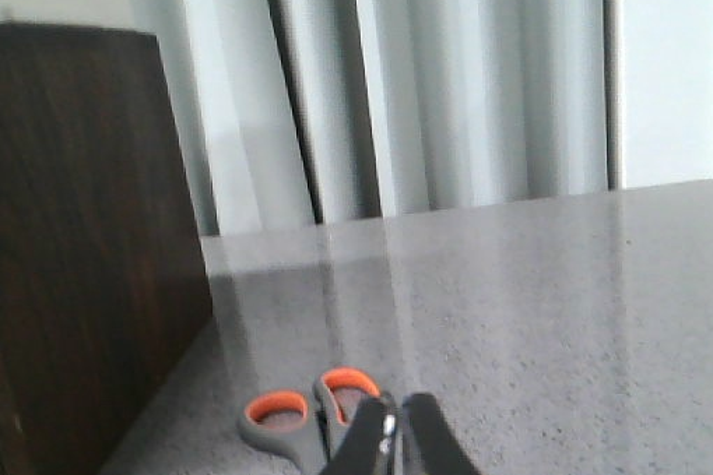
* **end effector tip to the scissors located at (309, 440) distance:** 0.217 m
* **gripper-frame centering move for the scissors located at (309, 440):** 0.039 m left; 0.123 m down
